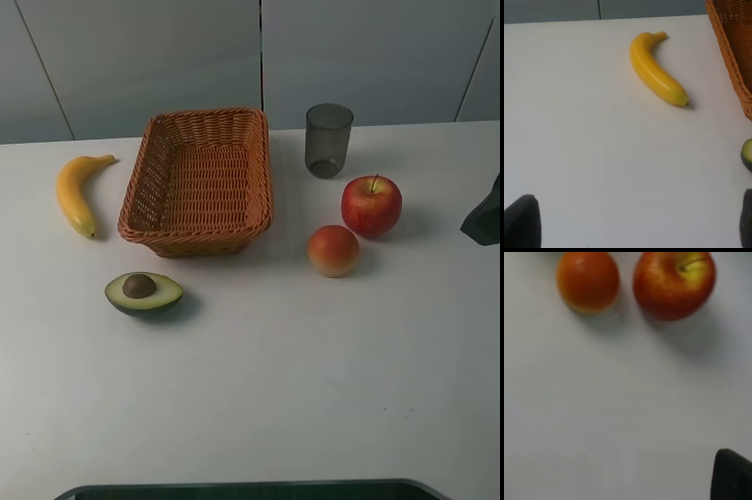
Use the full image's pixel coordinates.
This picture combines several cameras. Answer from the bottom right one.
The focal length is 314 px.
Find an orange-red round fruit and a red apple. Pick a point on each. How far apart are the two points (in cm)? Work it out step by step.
Orange-red round fruit: at (588, 279), depth ≈ 29.2 cm
Red apple: at (674, 282), depth ≈ 29.3 cm
Gap in the image plane ≈ 8.0 cm
Depth gap = 29.3 - 29.2 = 0.1 cm
Total distance = √(gap in the image plane² + depth gap²) = √(8.0² + 0.1²) = 8.0 cm
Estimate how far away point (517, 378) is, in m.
0.338
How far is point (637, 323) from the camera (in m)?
0.358
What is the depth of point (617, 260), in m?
0.354
